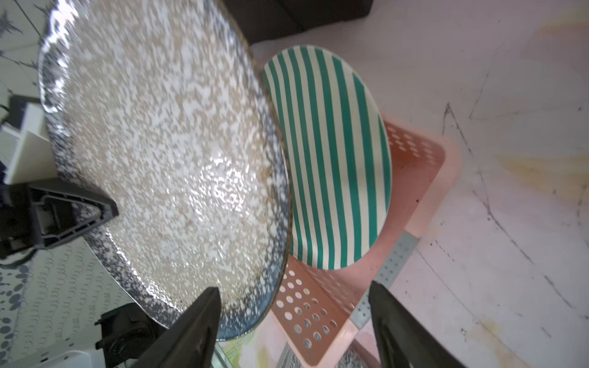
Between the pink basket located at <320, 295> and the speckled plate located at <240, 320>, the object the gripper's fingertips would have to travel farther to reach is the pink basket.
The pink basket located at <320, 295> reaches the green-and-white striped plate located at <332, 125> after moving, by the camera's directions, 0.005 metres to the right, 0.191 metres up and 0.055 metres back.
